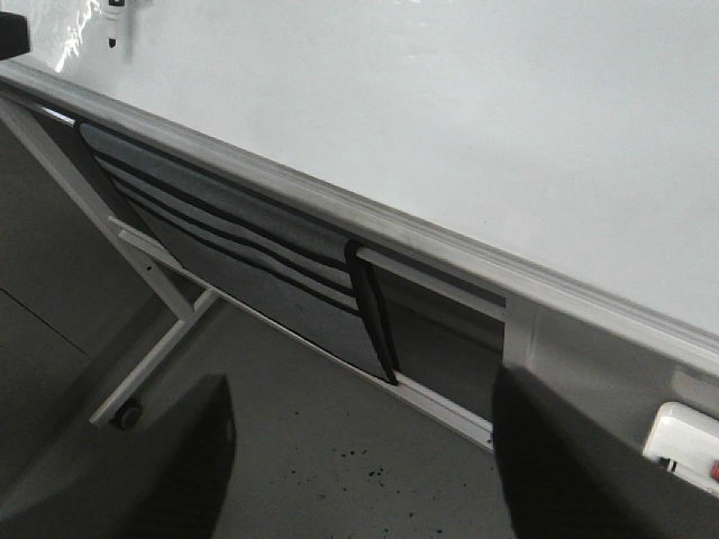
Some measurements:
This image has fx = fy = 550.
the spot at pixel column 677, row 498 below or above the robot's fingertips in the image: below
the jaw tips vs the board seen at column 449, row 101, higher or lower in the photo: lower
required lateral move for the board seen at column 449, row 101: right
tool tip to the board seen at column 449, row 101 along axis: 7.6 in
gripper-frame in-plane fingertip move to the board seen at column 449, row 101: 1.8 in to the right; 1.8 in up
